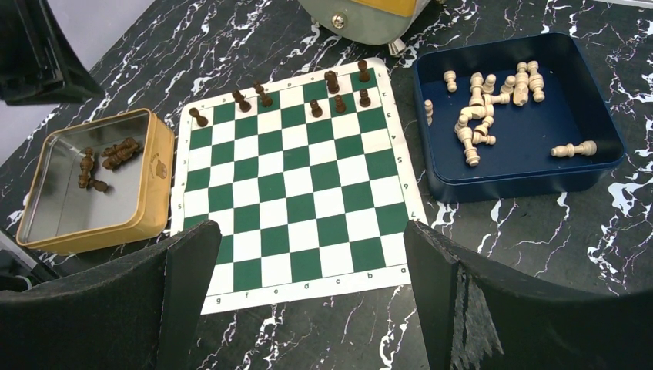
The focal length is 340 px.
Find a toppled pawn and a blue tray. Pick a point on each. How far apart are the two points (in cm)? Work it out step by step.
Toppled pawn: pixel (316, 111), depth ~ 47.9 cm
Blue tray: pixel (584, 121), depth ~ 38.3 cm
Offset across the image ~ 31.5 cm
Depth offset = 47.9 - 38.3 = 9.6 cm
Distance = sqrt(offset across the image**2 + depth offset**2) = sqrt(31.5**2 + 9.6**2) = 32.9 cm
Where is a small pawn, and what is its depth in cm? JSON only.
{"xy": [450, 75], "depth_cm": 44.5}
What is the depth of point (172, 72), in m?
0.59
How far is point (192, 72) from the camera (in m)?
0.58
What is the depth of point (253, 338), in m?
0.38
